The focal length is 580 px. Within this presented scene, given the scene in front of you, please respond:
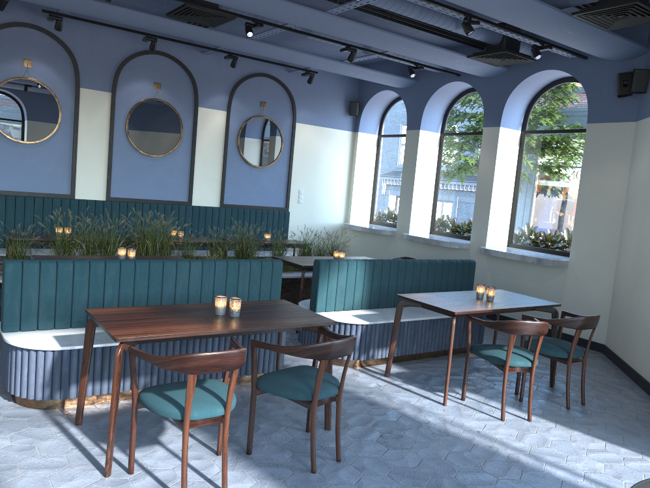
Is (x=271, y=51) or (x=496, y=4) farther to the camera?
(x=271, y=51)

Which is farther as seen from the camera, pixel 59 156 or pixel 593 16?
pixel 59 156

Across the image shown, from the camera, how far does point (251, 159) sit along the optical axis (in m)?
9.57

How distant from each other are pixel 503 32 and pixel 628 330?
11.3ft

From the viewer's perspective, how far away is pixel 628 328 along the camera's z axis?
6.07 m

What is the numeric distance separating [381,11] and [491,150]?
2519mm

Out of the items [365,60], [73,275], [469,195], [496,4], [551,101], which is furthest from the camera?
[365,60]

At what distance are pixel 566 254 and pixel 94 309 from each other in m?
6.20

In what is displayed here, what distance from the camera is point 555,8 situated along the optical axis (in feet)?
17.5

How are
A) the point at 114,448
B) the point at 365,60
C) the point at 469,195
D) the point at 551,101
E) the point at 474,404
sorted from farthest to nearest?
the point at 365,60
the point at 469,195
the point at 551,101
the point at 474,404
the point at 114,448

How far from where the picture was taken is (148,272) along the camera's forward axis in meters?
4.51

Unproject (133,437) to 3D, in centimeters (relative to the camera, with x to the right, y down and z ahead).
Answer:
(-103, 104, 313)

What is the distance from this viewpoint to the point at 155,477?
3.14m

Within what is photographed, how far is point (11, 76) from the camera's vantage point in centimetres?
747

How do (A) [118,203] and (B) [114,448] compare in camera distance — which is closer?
(B) [114,448]

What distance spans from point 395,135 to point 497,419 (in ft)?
22.7

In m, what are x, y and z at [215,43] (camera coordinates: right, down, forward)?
(-1.44, -2.65, 7.62)

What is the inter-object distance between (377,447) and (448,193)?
6.33m

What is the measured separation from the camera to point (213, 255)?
7.15m

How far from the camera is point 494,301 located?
520cm

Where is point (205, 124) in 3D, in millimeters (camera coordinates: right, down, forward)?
(-1872, -1877, 9050)

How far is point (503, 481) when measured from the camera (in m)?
3.44

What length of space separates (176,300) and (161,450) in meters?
1.45
